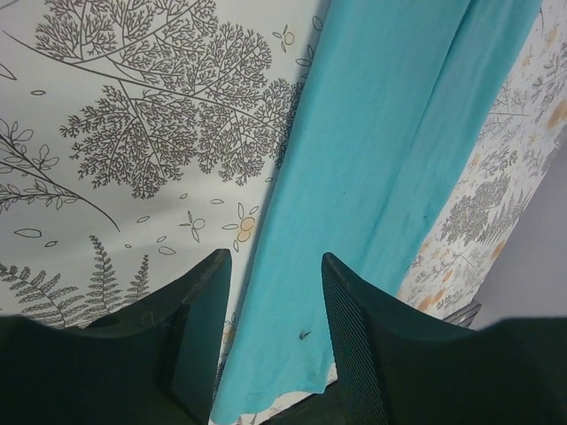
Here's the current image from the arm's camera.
- camera-nearest of the spot at (33, 177) and the spot at (362, 391): The spot at (362, 391)
- the spot at (210, 20) z distance from camera: 13.6 cm
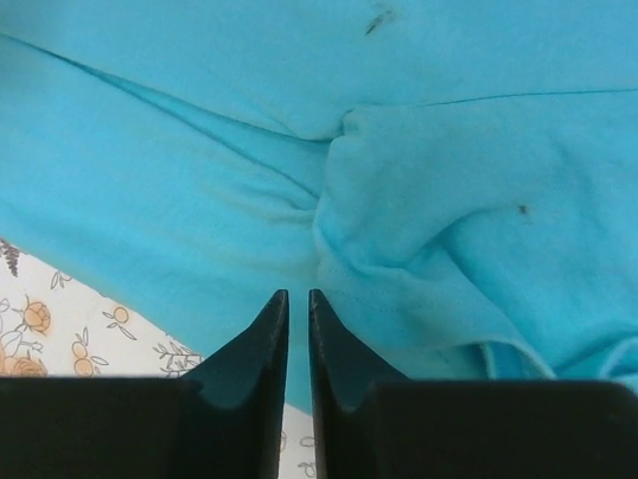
- the spot at (569, 0) z distance from camera: 14.7 cm
